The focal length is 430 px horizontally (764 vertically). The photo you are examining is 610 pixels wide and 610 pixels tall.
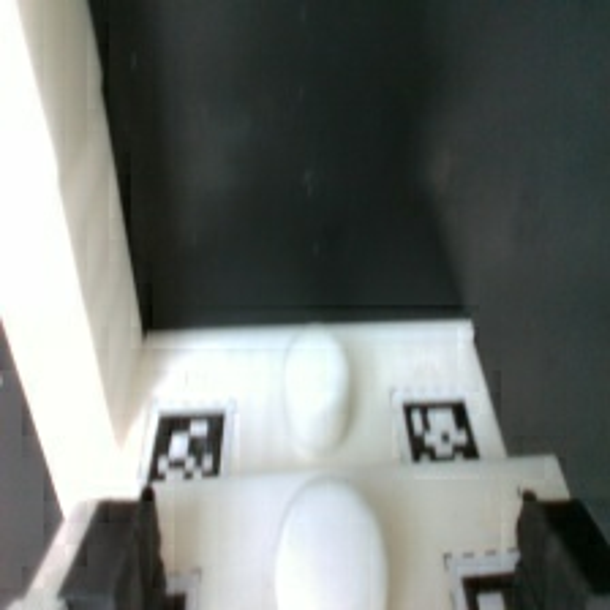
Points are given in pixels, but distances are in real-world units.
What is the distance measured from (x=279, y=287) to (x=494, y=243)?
0.234 feet

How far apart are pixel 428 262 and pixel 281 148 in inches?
2.13

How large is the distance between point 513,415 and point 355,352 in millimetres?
73

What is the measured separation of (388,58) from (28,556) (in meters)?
0.19

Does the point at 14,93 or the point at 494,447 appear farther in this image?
the point at 494,447

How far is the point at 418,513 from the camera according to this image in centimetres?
9.7

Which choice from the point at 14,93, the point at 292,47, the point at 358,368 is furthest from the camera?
the point at 358,368

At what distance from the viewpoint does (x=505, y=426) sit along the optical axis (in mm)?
175

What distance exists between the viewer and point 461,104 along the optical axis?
0.12 metres

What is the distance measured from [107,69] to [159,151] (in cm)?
1.7

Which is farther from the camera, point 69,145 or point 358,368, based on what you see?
point 358,368

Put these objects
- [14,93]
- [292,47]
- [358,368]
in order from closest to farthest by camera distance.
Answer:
[14,93]
[292,47]
[358,368]

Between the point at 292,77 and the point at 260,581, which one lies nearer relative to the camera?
the point at 260,581

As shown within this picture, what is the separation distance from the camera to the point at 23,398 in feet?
0.51

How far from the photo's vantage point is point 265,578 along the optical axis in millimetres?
89

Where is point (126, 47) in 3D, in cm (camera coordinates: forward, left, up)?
(11.3, 4.8, 3.7)

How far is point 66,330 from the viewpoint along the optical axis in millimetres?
108

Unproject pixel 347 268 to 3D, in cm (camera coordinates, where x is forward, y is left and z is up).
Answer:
(14.2, -1.3, 0.6)

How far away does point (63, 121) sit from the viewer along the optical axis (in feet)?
0.32

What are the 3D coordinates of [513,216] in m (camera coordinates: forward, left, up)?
(0.138, -0.065, 0.015)

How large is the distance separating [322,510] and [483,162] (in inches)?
3.24

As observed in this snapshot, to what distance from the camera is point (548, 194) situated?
0.446 ft

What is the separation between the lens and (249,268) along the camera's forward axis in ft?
0.46
